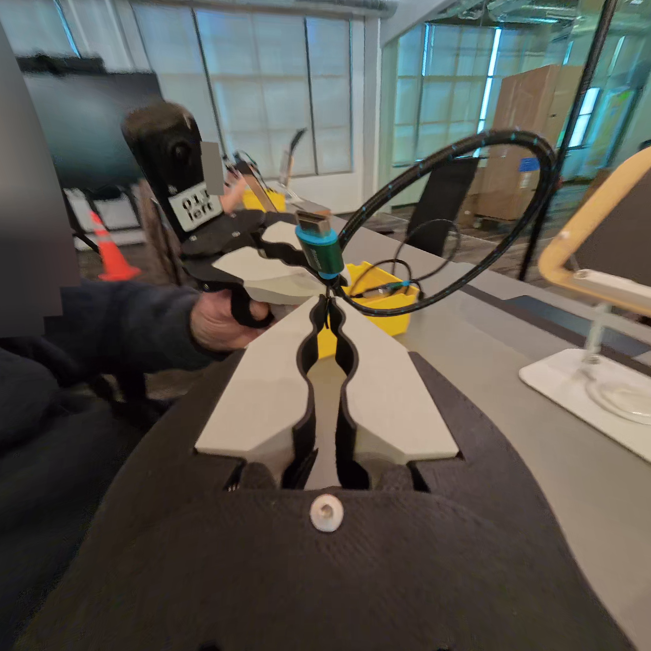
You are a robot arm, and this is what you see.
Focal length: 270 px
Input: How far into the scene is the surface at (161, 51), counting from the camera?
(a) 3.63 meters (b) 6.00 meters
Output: (a) 3.63 meters
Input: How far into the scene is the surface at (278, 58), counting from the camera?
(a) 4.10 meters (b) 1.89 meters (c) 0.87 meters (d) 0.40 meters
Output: (a) 4.10 meters
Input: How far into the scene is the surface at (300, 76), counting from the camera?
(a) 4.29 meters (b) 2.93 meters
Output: (a) 4.29 meters
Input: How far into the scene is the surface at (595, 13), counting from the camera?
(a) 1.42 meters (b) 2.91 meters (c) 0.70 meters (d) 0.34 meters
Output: (b) 2.91 meters
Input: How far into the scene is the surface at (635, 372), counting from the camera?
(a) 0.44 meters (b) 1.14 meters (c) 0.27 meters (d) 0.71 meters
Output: (a) 0.44 meters
